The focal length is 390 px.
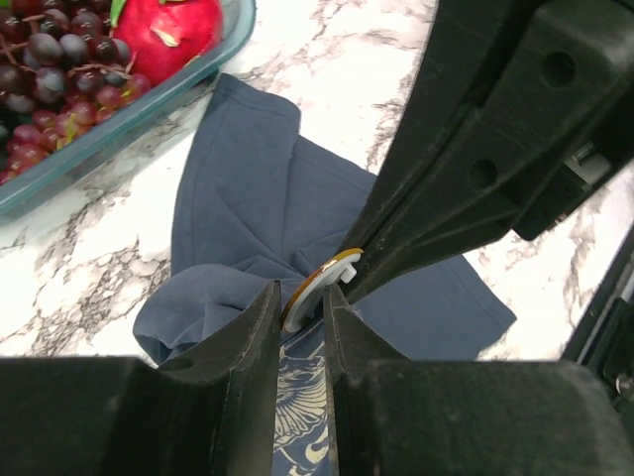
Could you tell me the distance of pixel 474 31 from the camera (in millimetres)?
95

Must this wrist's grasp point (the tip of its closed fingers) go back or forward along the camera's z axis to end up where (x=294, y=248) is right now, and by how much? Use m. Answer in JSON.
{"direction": "forward", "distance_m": 0.242}

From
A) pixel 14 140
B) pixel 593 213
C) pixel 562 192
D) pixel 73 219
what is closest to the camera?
pixel 562 192

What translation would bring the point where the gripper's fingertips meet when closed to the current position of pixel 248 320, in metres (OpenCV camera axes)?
(-0.013, 0.002, -0.045)

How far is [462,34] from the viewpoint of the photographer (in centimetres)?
9.7

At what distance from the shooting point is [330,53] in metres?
0.466

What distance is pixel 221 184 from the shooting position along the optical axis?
38.2cm

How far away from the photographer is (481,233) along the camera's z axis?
0.529 feet

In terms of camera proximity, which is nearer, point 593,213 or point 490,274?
point 490,274

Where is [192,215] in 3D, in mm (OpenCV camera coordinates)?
(-120, -26, 366)

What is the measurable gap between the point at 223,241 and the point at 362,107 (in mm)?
231

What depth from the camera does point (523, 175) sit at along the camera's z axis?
12.8 centimetres

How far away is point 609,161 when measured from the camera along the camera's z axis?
0.118 metres

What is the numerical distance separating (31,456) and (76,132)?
13.72 inches

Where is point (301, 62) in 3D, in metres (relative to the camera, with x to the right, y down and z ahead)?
(-0.021, -0.210, 0.452)

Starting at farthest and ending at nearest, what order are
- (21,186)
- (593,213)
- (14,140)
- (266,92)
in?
(593,213) > (266,92) > (14,140) > (21,186)

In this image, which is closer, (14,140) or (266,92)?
(14,140)

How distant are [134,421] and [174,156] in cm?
38.6

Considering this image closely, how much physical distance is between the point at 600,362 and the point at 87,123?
0.595m

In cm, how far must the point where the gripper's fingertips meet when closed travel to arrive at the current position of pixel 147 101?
24.1

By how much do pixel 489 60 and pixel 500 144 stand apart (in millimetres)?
21

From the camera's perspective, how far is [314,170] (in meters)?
0.419

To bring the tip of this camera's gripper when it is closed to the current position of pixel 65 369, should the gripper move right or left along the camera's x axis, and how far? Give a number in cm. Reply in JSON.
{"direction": "left", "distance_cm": 1.6}

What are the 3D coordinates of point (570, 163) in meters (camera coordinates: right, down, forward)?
(0.078, -0.025, 0.120)

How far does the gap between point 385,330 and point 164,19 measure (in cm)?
34.2

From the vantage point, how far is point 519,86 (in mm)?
92

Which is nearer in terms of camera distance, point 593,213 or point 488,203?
point 488,203
